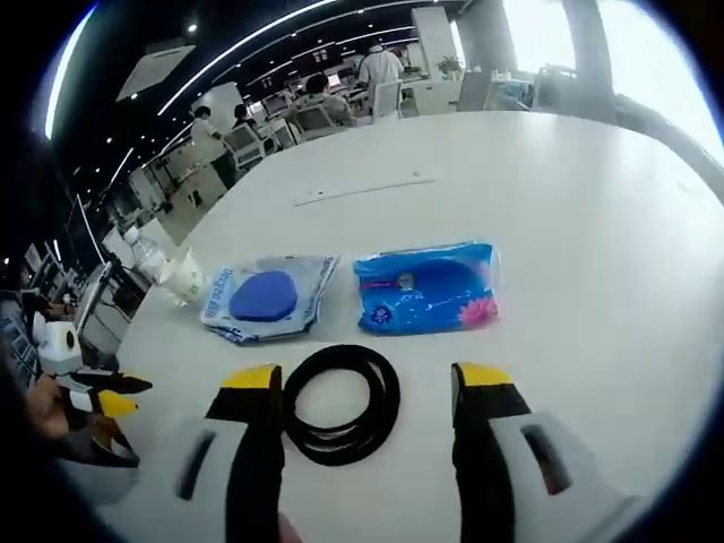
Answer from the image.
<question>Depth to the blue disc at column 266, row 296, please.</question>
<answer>27.7 cm</answer>
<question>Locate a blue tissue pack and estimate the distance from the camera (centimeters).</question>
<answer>column 428, row 287, 21.8 cm</answer>
